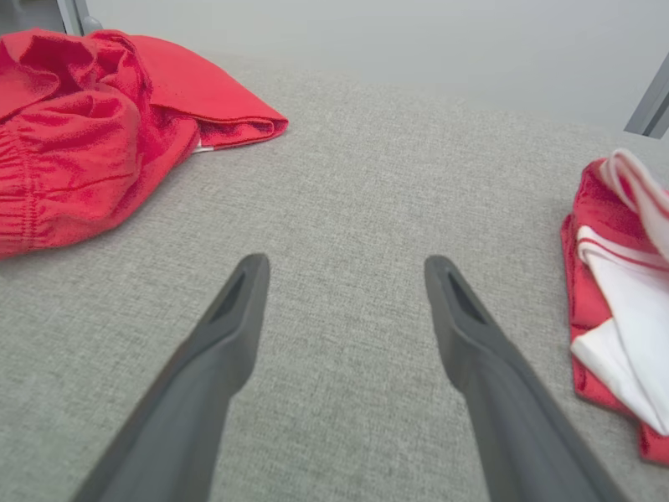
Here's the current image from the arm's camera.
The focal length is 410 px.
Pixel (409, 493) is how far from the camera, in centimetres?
13.0
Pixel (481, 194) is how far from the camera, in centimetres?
23.7
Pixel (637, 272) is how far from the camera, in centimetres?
16.9
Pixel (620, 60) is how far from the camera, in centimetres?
53.6
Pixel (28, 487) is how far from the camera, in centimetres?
13.1
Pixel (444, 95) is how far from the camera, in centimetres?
35.8
